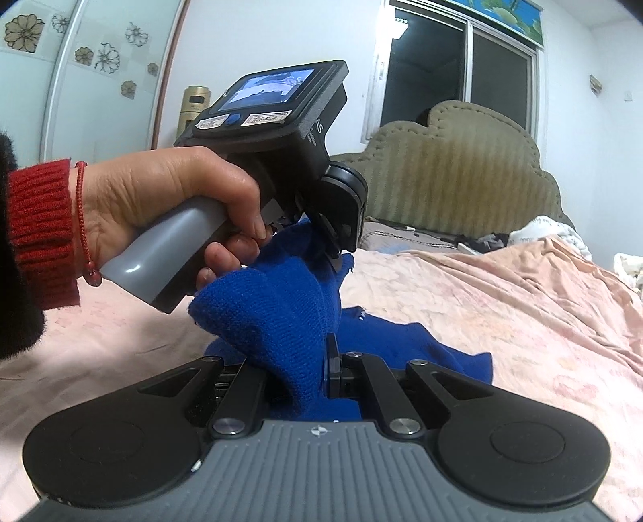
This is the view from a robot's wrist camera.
What's the length of the vector from the headboard at column 454, row 169 to the point at column 247, row 221 in millimetres? Format: JSON
=> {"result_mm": 1572}
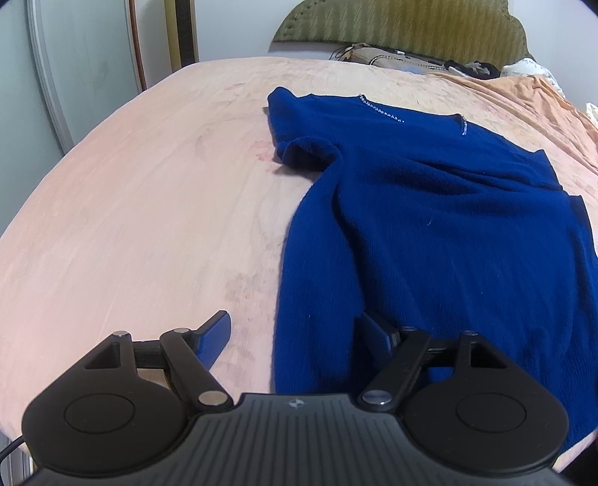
What's the length of the vector from the point at column 139, row 220 to the pink bedsheet at column 149, row 206 in millimetres? Format: JSON
=> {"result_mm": 17}
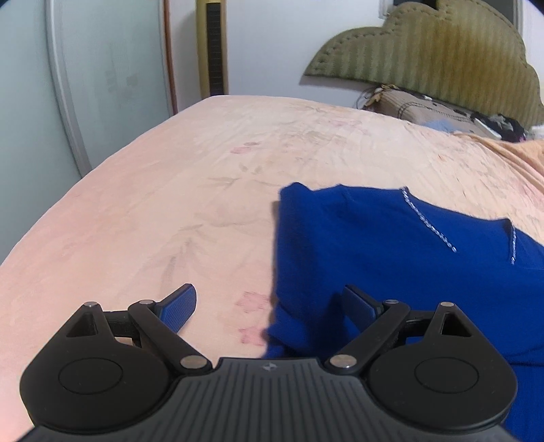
What's the length of the vector from the point at column 91, row 134 to the bed at column 190, row 190 in millimetres? Format: JSON
=> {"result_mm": 718}
